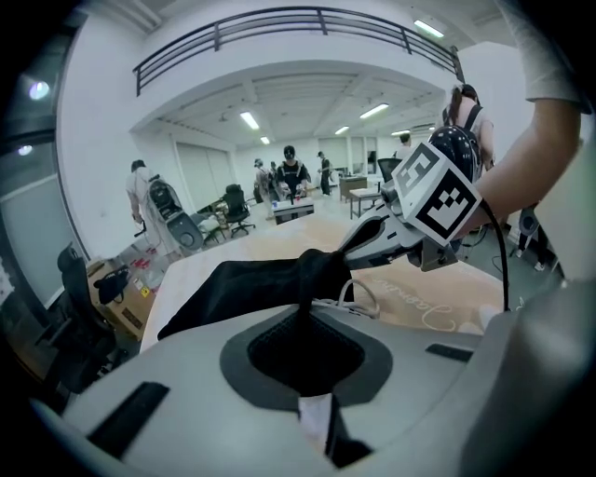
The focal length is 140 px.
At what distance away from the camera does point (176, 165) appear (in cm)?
219.6

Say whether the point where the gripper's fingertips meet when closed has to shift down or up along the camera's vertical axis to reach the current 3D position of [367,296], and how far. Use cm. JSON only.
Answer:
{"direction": "down", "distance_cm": 5.5}

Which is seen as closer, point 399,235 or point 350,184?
point 399,235

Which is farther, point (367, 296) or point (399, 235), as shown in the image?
point (367, 296)

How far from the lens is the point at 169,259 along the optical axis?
1261mm

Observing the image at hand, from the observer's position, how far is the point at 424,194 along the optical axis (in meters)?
0.09

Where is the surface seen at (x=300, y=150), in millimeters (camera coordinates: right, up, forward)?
(-14, 3563, 5296)

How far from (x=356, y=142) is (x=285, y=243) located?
6.79 meters

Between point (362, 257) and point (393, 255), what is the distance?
3.9 centimetres

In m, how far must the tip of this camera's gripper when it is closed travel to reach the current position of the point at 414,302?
0.22

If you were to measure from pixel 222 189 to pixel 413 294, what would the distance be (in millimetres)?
5504

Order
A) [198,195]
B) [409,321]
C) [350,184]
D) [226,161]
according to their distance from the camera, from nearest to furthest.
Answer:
[409,321] < [198,195] < [350,184] < [226,161]

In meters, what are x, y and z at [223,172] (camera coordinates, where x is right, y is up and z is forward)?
(-2.871, 2.391, 4.639)

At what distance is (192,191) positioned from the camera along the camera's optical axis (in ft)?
9.41

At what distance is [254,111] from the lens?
2.62 meters

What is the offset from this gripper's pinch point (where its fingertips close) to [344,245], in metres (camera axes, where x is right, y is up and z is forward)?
(0.063, 0.039, 0.114)

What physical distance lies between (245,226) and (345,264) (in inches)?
137.80

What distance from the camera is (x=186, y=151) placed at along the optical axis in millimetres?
2600

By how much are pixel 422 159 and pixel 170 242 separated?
6.140ft

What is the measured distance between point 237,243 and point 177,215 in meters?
1.28

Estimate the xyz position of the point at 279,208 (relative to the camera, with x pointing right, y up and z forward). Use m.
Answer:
(-0.289, 0.395, 1.925)

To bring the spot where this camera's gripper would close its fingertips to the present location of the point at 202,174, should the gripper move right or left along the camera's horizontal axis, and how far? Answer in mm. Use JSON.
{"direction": "left", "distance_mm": 2787}

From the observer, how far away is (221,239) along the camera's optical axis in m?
3.00

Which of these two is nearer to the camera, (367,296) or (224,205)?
(367,296)

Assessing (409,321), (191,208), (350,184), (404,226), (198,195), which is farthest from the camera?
(350,184)

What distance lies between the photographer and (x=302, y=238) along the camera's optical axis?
466 millimetres

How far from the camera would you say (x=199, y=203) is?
10.449 ft
